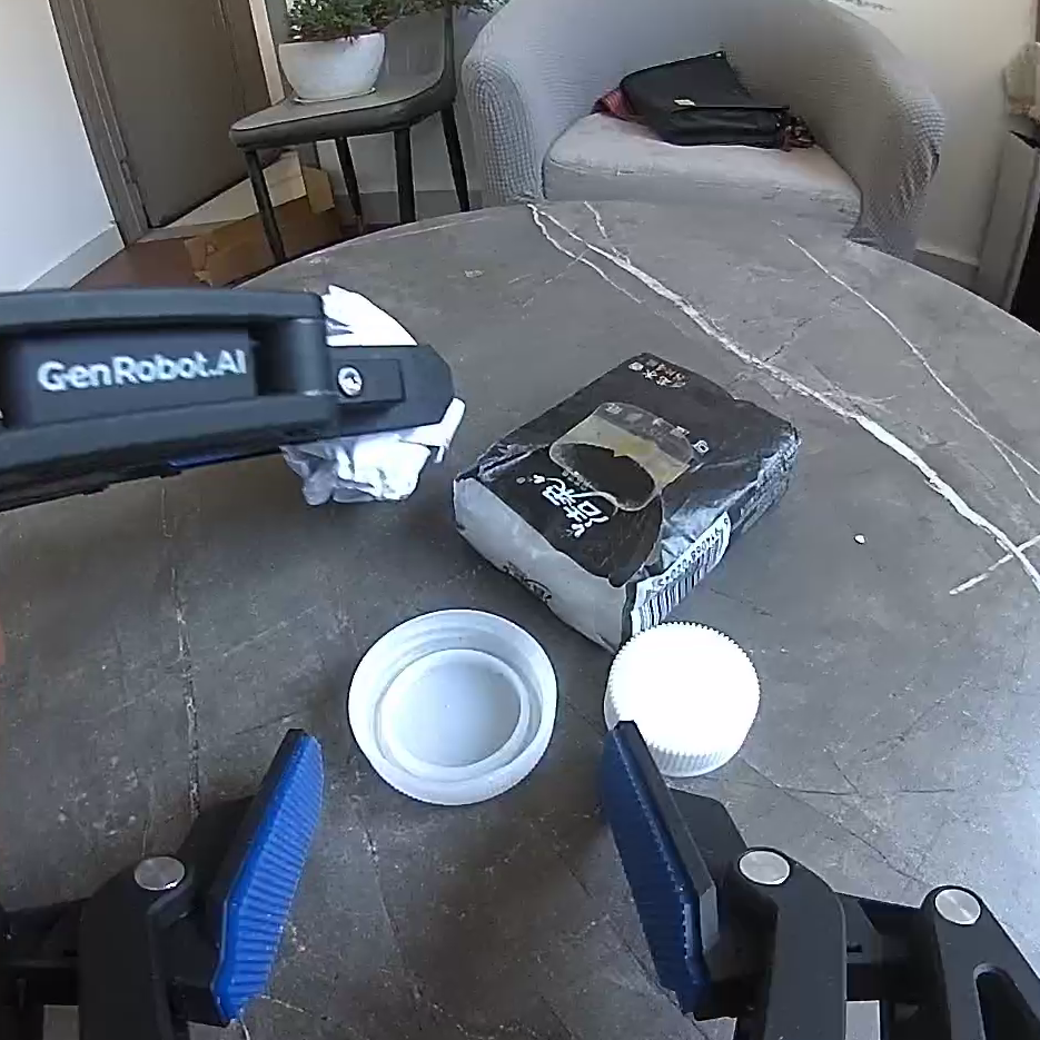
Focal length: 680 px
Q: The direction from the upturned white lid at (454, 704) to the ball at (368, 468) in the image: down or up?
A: up
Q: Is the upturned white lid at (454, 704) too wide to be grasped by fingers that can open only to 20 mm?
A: yes
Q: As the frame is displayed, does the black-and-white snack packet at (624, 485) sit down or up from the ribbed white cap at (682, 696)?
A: up
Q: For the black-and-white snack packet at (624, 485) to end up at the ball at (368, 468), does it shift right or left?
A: left
